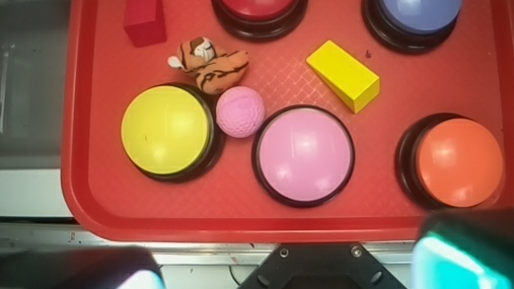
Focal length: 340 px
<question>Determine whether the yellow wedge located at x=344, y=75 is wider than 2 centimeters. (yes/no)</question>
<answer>yes</answer>
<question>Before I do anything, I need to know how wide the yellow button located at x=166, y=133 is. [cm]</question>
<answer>Approximately 7.3 centimeters.</answer>
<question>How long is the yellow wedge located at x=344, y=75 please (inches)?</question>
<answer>I'd guess 2.6 inches.</answer>
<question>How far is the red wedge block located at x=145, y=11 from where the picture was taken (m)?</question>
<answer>The depth is 0.281 meters.</answer>
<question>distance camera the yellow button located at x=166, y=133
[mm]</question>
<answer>Maybe 257 millimeters.</answer>
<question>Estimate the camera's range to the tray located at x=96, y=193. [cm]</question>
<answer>28.3 centimeters from the camera.</answer>
